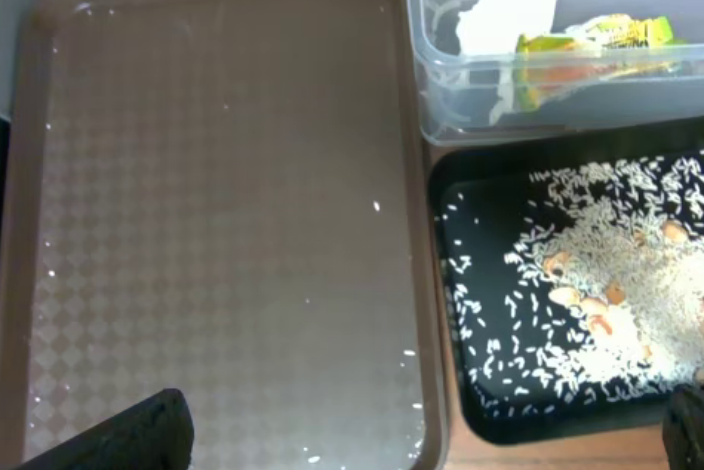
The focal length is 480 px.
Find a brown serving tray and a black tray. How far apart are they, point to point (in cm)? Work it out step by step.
Brown serving tray: at (217, 269), depth ≈ 34.1 cm
Black tray: at (479, 174), depth ≈ 34.6 cm
Difference across the image ≈ 19.9 cm
Depth difference = 34.6 - 34.1 = 0.5 cm
Total distance = √(difference across the image² + depth difference²) = √(19.9² + 0.5²) = 19.9 cm
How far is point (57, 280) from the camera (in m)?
0.341
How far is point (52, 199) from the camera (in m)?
0.353
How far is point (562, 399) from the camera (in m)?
0.320
